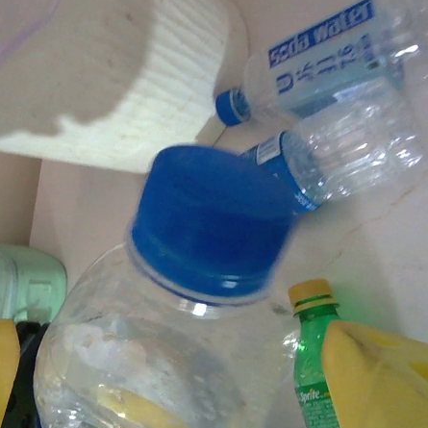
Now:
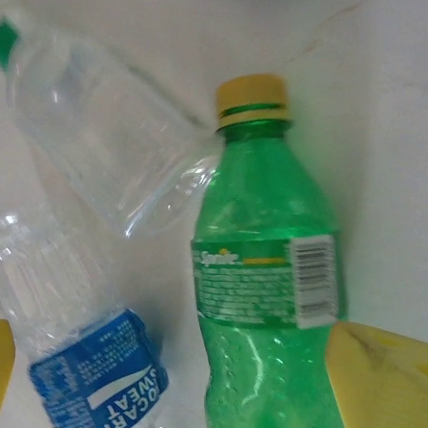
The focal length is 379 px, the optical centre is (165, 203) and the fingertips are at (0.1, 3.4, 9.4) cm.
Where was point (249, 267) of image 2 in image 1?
[327, 398]
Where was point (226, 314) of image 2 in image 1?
out of view
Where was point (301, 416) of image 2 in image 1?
out of view
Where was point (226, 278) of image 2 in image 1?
[317, 408]
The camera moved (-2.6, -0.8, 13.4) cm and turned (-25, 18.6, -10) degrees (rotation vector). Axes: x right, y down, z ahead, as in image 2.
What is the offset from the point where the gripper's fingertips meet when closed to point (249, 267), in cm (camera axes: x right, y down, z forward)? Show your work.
In image 1: (327, 398)
Lens distortion: small
Without the rotation = (327, 398) rotated by (25, -18.6, 10) degrees = (168, 222)
Parallax in x = 168 - 249 = -81 px
Pixels from centre = 168 - 165 = 3 px
Depth = (focal length * move right - pixels from centre * move ahead) / parallax = (379 * (-2.6) - 3 * 13.4) / (-81) = (-985.4 - 40.2) / (-81) = -1025.6 / (-81) = 12.7 cm
Right of the camera = (x - centre x) * depth / focal length = (249 - 165) * 12.7 / 379 = 2.8 cm
Down from the camera = (y - centre y) * depth / focal length = (267 - 203) * 12.7 / 379 = 2.1 cm
Offset = (right, down, depth) - fingertips = (2.8, 2.1, 12.7) - (0.1, 3.4, 9.4) = (2.7, -1.3, 3.3) cm
Between the fingers? no
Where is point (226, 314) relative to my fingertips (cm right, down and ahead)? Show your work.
In image 1: out of view, so can't triangulate
Depth ≈ 13.7 cm
Right of the camera = (x - centre x) * depth / focal length = (226 - 165) * 13.7 / 379 = 2.2 cm
Down from the camera = (y - centre y) * depth / focal length = (314 - 203) * 13.7 / 379 = 4.0 cm
Offset = (right, down, depth) - fingertips = (2.2, 4.0, 13.7) - (0.1, 3.4, 9.4) = (2.1, 0.6, 4.3) cm
Between the fingers? no
